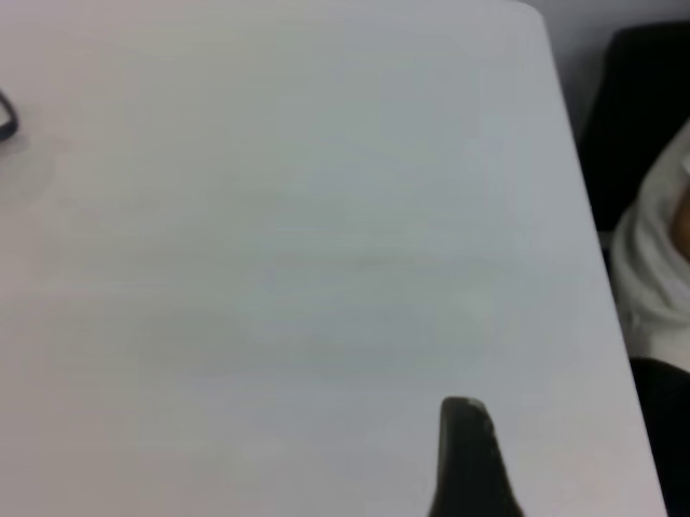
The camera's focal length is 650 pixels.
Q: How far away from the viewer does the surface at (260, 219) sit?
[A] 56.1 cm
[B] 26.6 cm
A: A
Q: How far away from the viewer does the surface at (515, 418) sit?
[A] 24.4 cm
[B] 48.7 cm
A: B
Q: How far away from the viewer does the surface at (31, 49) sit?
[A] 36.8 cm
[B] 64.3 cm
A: B
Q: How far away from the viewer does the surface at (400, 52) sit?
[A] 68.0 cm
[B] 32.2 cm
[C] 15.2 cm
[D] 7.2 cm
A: A
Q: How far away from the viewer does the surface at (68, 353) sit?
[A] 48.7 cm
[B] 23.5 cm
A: A
